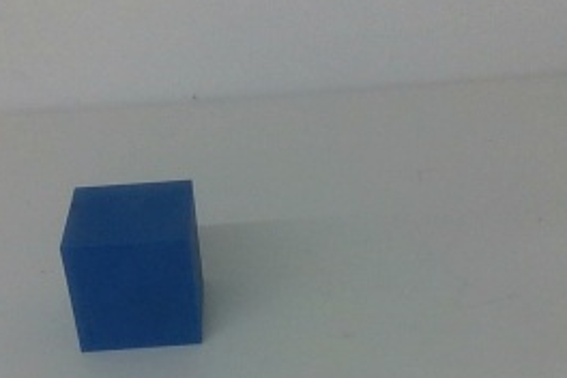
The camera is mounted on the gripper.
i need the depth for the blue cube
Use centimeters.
Estimated at 36.9 centimeters.
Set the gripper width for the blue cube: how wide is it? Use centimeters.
It's about 5.2 centimeters across.
